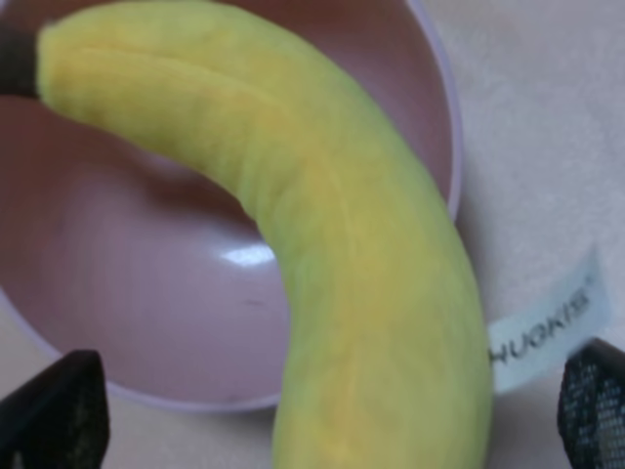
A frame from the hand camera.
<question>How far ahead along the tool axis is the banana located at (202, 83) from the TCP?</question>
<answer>Around 6.0 centimetres.</answer>
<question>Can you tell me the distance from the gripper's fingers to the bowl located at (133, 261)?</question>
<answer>Around 13.1 centimetres.</answer>
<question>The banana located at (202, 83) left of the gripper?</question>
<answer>Yes.</answer>
